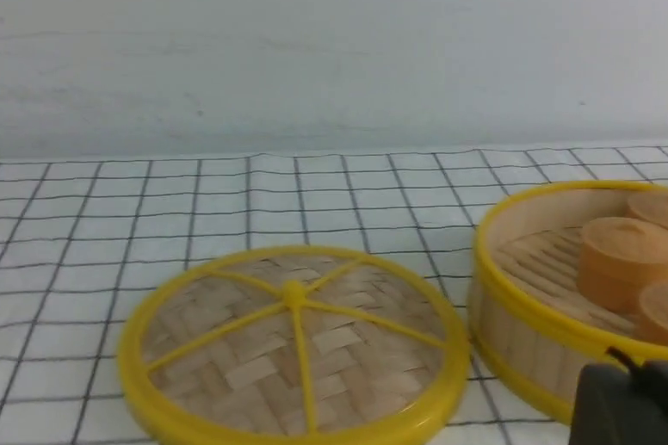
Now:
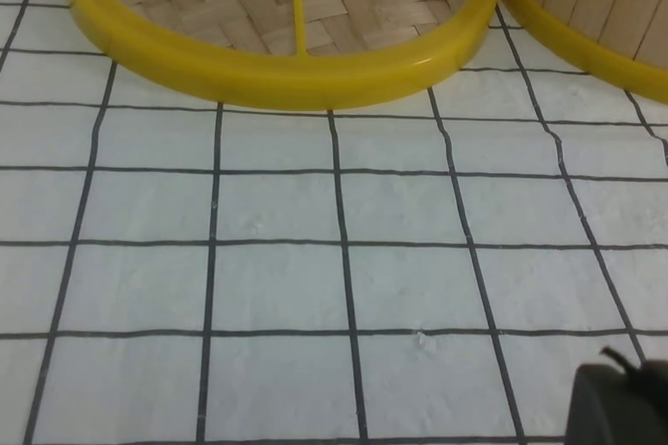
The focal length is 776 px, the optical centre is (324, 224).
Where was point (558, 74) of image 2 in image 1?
[529, 423]
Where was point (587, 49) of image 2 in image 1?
[548, 400]
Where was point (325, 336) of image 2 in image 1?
out of view
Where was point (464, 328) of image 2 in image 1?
out of view
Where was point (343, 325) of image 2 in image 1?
out of view
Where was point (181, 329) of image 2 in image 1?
out of view
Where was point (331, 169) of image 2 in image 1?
out of view
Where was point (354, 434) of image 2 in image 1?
out of view
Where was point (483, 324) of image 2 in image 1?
out of view
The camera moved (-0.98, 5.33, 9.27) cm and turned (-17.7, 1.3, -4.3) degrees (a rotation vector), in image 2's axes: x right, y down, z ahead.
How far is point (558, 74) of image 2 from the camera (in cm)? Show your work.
Same point in image 1: (529, 423)
Lens distortion: small
Corrected for the turn = (529, 423) rotated by (17.7, -1.3, 4.3) degrees = (498, 192)
Parallax in y = 192 − 74 = 118 px
Pixels from centre = 192 − 224 = -32 px
Depth = (focal length × move down − pixels from centre × move ahead) / parallax = (776 × 5.33 − (-32) × 9.27) / 118 = (4136.08 − (-296.64)) / 118 = 4432.72 / 118 = 37.6 cm
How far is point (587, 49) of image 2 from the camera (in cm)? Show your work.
Same point in image 1: (548, 400)
Lens distortion: small
Corrected for the turn = (548, 400) rotated by (17.7, -1.3, 4.3) degrees = (519, 172)
Parallax in y = 172 − 49 = 123 px
Pixels from centre = 172 − 224 = -52 px
Depth = (focal length × move down − pixels from centre × move ahead) / parallax = (776 × 5.33 − (-52) × 9.27) / 123 = (4136.08 − (-482.04)) / 123 = 4618.12 / 123 = 37.5 cm
